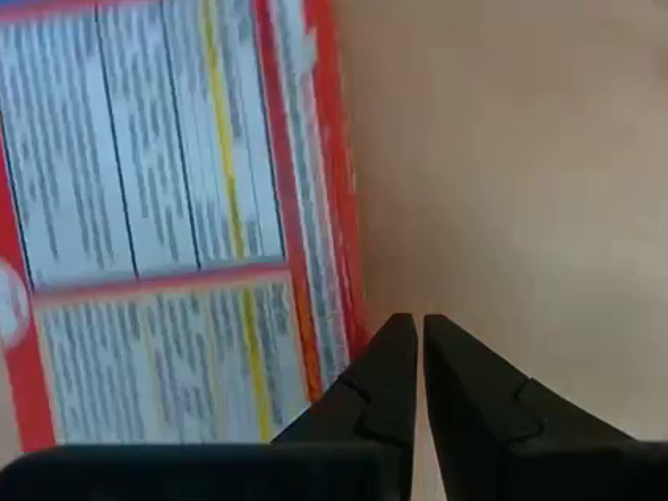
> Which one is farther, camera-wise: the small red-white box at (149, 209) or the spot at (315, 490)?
the small red-white box at (149, 209)
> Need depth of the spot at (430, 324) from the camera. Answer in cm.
9.7cm
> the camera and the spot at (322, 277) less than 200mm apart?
yep
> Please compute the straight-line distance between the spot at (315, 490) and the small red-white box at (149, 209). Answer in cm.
7.9cm
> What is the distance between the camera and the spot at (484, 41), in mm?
115mm
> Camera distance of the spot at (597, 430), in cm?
5.7cm
